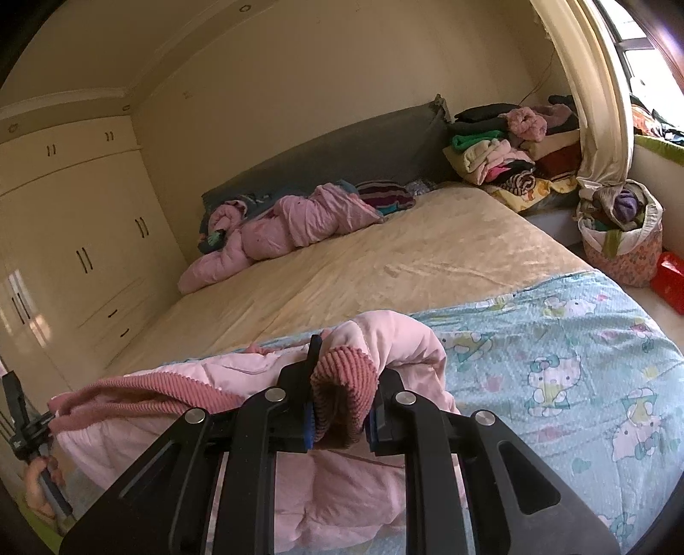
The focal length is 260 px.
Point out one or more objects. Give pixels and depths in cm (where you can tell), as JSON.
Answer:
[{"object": "full laundry basket", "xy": [620, 231]}, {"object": "sleeve", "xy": [398, 337], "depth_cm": 10.1}]

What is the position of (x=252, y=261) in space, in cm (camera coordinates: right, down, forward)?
(-53.4, -11.0, 153.5)

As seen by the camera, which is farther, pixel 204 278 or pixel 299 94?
pixel 299 94

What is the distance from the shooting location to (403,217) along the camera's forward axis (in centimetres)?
124.3

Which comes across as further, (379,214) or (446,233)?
(379,214)

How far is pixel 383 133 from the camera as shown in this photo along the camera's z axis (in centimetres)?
169.9

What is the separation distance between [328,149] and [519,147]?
135.1cm

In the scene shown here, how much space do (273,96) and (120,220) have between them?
1880 mm

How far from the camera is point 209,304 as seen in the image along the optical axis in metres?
1.19

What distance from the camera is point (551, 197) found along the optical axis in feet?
3.45

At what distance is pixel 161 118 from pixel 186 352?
2.74 meters

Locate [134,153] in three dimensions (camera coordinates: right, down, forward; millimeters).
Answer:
(-2354, -1442, 2047)

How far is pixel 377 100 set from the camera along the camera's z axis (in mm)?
1739

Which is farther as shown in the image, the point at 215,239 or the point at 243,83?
the point at 243,83

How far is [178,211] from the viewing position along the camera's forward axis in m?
2.42

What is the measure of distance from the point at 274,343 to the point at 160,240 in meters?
2.57

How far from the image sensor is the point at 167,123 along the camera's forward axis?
6.542ft

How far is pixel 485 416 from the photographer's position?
62mm
